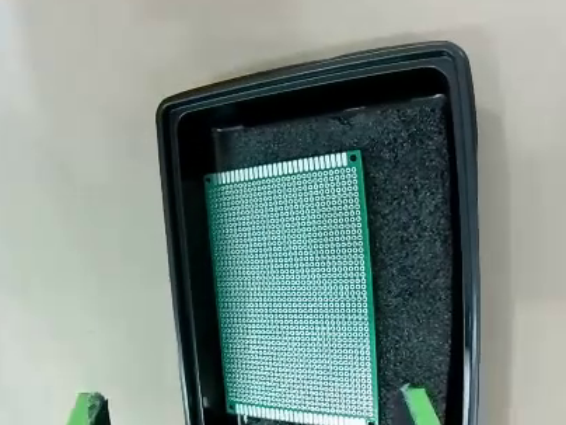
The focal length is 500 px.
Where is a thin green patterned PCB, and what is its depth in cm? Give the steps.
Pixel: (286, 222)
Edge pixels: (282, 163), (306, 422)
Apparent size = √((306 − 282)² + (422 − 163)²) = 260 px
Actual size ≈ 12.0 cm
Distance = focal length × actual size ÷ apparent size = 500 × 12.0 ÷ 260 = 23.1 cm
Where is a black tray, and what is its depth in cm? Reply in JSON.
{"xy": [402, 75], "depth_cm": 17.9}
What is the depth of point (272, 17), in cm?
23.0
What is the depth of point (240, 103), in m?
0.213
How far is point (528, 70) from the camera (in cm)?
17.5
